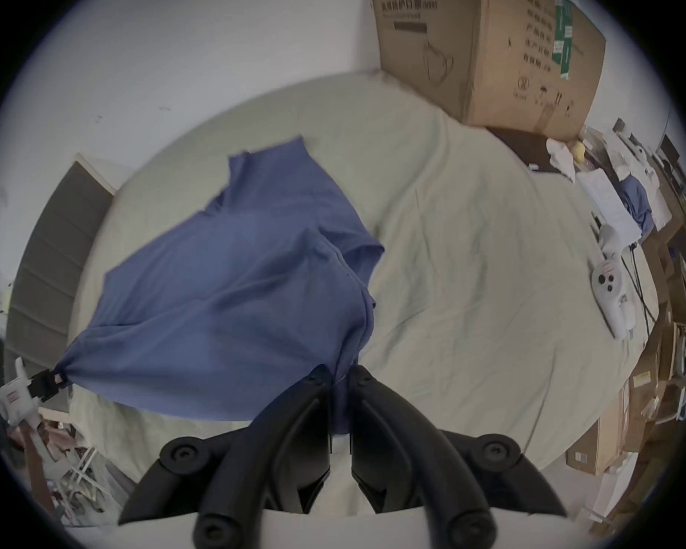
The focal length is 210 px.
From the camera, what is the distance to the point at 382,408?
0.067 m

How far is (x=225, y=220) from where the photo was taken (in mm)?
287

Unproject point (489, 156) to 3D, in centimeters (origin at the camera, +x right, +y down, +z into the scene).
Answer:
(27.3, -22.2, 29.5)

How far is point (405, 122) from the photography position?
359mm

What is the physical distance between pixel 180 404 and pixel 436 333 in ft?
1.051

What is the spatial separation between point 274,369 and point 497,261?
285mm

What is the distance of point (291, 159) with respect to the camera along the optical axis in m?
0.327

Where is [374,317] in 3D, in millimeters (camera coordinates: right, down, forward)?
(32, 44, 213)

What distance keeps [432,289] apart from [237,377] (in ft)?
0.768

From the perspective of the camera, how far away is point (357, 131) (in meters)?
0.356

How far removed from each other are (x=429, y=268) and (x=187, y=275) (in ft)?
1.085

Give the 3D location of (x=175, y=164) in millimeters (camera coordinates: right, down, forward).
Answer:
(-532, -356, 476)

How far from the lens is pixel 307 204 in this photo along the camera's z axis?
272 millimetres

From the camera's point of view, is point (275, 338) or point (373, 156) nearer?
point (275, 338)

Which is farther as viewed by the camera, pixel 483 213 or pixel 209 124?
pixel 209 124

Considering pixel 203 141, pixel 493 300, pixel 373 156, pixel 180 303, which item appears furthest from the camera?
pixel 203 141

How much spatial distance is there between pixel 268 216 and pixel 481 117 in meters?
0.500

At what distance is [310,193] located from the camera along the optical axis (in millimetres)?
282

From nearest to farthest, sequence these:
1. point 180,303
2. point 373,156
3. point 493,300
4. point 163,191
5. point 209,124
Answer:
point 493,300 → point 180,303 → point 373,156 → point 163,191 → point 209,124

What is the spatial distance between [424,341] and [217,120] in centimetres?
93.8

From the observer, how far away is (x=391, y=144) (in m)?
0.324

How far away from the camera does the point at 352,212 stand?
25.9 centimetres

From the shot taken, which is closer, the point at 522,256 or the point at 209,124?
the point at 522,256
